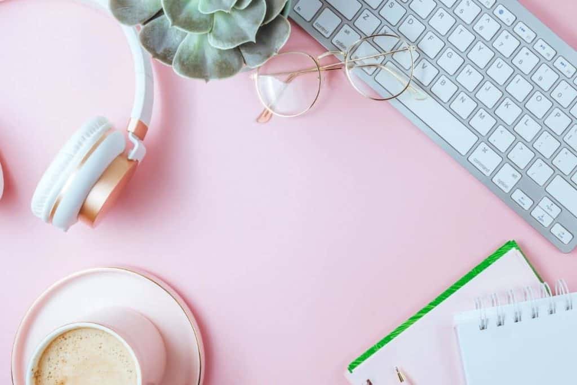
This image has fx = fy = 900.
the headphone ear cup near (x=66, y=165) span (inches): 3
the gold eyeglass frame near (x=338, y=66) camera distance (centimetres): 68
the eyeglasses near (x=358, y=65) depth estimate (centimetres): 67
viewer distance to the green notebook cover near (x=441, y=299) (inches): 27
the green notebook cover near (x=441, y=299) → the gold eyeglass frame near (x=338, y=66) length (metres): 0.20
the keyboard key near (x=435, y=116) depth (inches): 26
